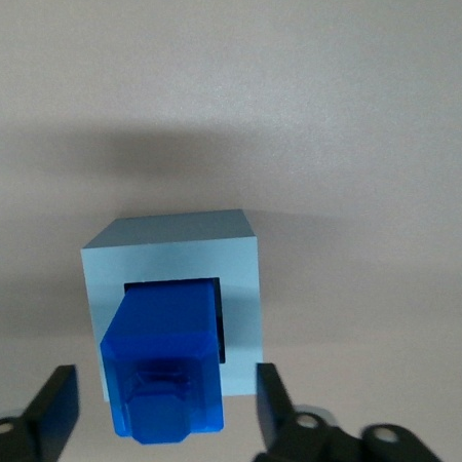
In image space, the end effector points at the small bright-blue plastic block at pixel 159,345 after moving up.
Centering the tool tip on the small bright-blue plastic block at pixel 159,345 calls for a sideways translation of 4 millimeters left.
